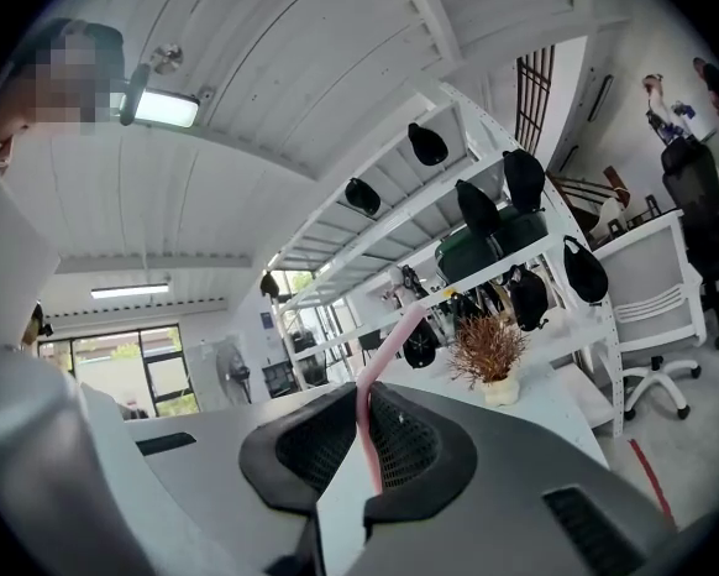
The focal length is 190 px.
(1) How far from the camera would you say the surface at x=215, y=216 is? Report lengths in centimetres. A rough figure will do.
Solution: Looks like 191 centimetres.
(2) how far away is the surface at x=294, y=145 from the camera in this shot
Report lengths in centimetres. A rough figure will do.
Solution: 158 centimetres or so.
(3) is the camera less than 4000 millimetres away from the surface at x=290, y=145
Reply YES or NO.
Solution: YES
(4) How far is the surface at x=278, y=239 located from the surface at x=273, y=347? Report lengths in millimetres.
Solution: Estimated: 2951 millimetres.
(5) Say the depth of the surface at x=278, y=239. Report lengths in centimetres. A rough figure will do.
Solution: Roughly 260 centimetres from the viewpoint.
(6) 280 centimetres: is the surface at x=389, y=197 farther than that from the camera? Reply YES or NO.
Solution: NO
